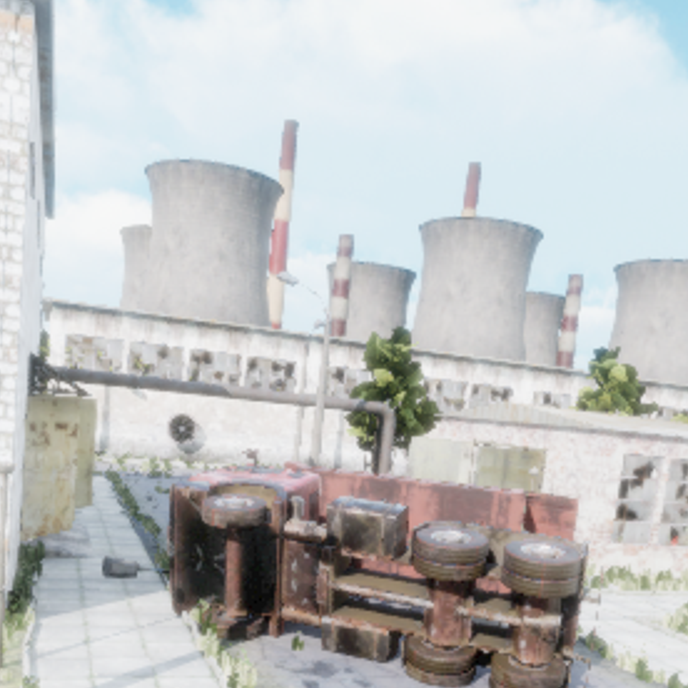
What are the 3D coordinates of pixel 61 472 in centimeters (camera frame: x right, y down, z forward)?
(-813, 375, 2232)

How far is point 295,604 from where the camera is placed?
595 inches

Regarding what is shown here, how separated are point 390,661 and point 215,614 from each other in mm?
3693

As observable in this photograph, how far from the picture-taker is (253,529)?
15.3m

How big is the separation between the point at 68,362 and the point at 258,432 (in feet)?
92.6

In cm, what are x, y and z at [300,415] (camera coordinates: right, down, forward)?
(-303, 513, 5396)

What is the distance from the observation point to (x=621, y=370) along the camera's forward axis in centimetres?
4741

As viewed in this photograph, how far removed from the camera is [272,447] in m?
57.9

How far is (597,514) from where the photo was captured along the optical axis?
88.8ft

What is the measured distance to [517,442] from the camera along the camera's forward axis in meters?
32.5

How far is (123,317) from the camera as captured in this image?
54910mm

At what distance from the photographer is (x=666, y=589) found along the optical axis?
25.2m

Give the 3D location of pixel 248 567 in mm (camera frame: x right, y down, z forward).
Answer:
(-1938, 4491, 15317)

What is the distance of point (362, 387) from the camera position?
42.4 m
